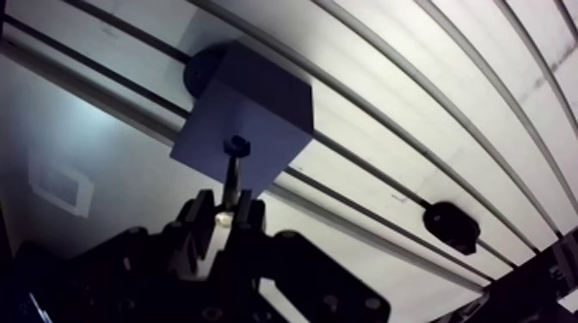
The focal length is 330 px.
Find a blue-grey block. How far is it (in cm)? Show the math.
Location: (254, 106)
Endpoints: (198, 97), (302, 149)
Span in pixels = √((302 - 198)² + (149 - 97)²) = 116 px
Real span ≈ 7.5 cm
Depth = focal length × real span / span in pixels = 330 × 7.5 / 116 = 21.3 cm
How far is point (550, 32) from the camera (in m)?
0.203
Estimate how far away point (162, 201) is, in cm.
35.1
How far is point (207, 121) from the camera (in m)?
0.207
